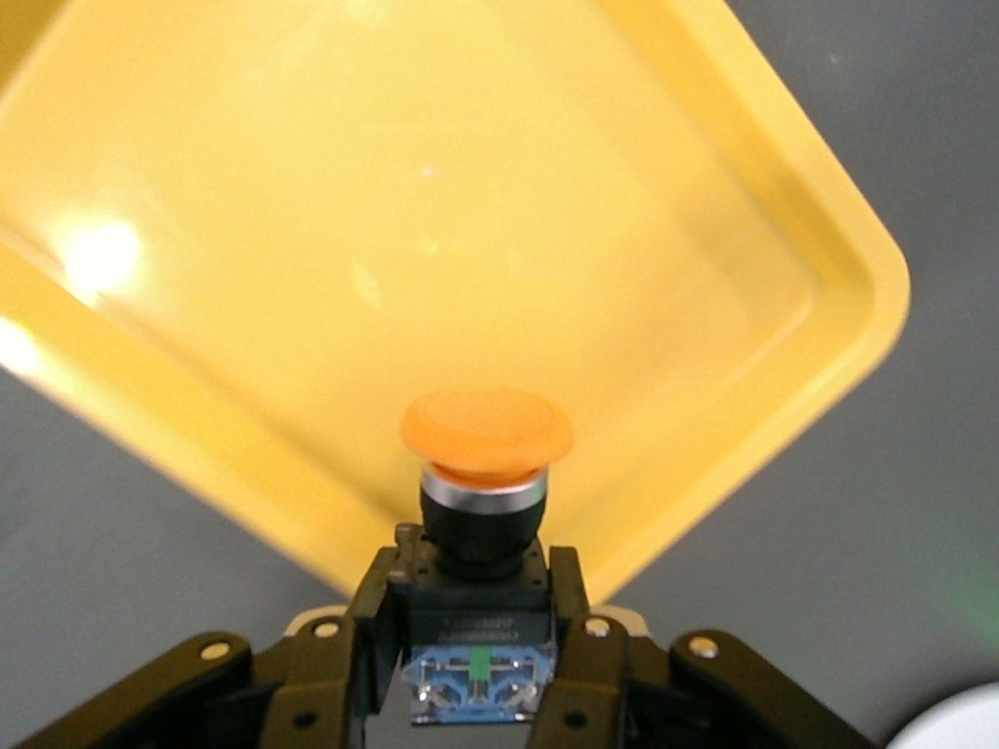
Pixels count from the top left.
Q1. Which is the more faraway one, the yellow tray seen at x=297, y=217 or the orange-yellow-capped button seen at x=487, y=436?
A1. the yellow tray

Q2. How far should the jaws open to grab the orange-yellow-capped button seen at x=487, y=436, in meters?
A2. around 0.038 m

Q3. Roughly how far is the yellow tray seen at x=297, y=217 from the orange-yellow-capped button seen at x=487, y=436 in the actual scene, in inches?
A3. around 6.0 in

